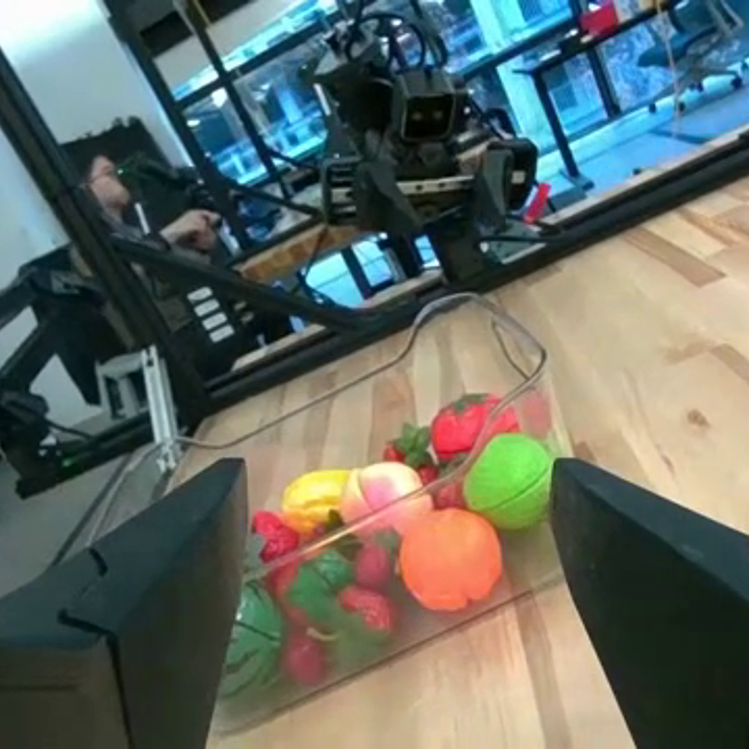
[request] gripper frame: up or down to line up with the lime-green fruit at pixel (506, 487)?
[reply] To aim directly at the lime-green fruit at pixel (506, 487), the end effector must shift, in its own frame, down.
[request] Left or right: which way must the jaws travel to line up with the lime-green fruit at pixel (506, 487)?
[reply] From the hand's current position, the lime-green fruit at pixel (506, 487) is to the right.
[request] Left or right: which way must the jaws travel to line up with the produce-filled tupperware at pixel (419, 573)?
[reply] From the hand's current position, the produce-filled tupperware at pixel (419, 573) is to the right.
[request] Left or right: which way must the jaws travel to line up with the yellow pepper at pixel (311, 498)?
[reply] From the hand's current position, the yellow pepper at pixel (311, 498) is to the left.
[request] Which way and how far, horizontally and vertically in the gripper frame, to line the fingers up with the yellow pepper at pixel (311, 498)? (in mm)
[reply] The alignment correction needed for the yellow pepper at pixel (311, 498) in gripper coordinates is 33 mm left and 140 mm down.
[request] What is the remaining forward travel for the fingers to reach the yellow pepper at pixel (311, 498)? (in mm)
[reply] The remaining forward travel before the fingers are even with the yellow pepper at pixel (311, 498) is 228 mm.
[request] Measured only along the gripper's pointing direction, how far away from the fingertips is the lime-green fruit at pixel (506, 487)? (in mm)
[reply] The fingertips would come level with the lime-green fruit at pixel (506, 487) after a forward move of 172 mm.
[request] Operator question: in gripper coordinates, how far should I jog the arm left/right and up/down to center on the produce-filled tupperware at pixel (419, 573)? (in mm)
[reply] The sideways and vertical offset from the gripper's axis to the produce-filled tupperware at pixel (419, 573) is 20 mm right and 140 mm down.
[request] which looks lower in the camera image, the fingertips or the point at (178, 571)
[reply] The point at (178, 571) is lower in the camera image.
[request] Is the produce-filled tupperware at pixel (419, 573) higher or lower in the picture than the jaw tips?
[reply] The produce-filled tupperware at pixel (419, 573) is lower in the picture.
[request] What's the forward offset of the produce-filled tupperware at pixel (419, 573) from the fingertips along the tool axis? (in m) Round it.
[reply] The approach-axis offset between the TCP and the produce-filled tupperware at pixel (419, 573) is 0.16 m.
